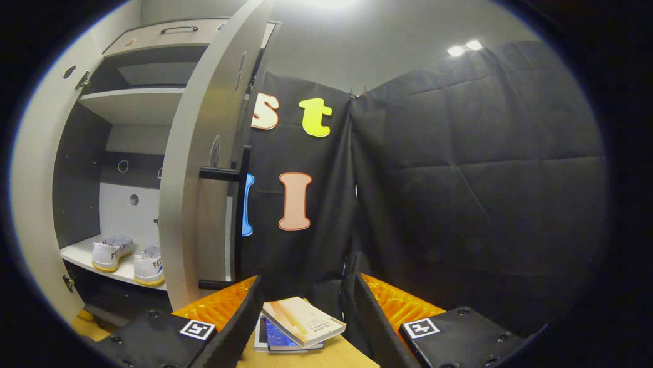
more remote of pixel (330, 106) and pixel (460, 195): pixel (330, 106)
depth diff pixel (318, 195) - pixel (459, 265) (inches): 19.3
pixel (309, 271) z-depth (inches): 36.7
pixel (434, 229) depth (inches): 23.8
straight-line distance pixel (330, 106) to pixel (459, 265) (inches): 41.6
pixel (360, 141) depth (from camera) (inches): 39.0
